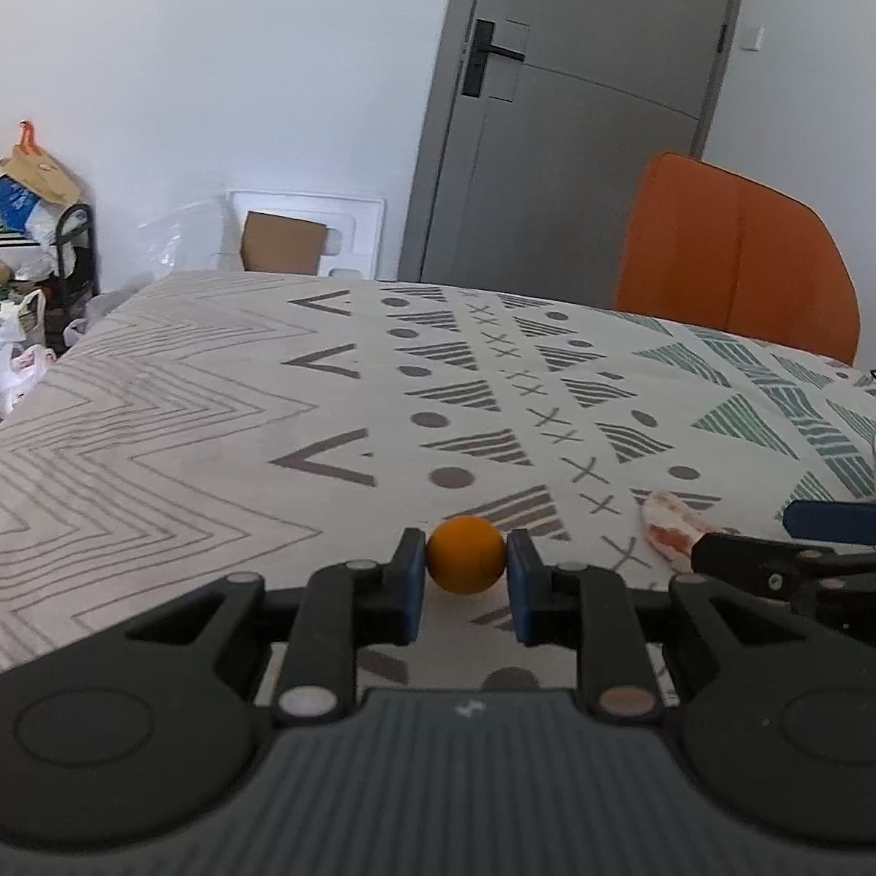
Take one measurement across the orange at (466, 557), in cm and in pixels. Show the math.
Real size ≈ 2.2 cm
Opposite edges: (466, 516), (466, 594)
Size in the image = 594 − 516 = 78 px
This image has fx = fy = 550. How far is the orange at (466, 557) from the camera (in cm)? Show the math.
Depth = focal length × real size ÷ size in the image = 550 × 2.2 ÷ 78 = 15.5 cm
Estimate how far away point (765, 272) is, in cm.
73.7
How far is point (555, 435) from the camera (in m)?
0.270
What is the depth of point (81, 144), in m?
1.180
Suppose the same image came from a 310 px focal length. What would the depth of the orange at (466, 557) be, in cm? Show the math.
Depth = focal length × real size ÷ size in the image = 310 × 2.2 ÷ 78 = 8.7 cm
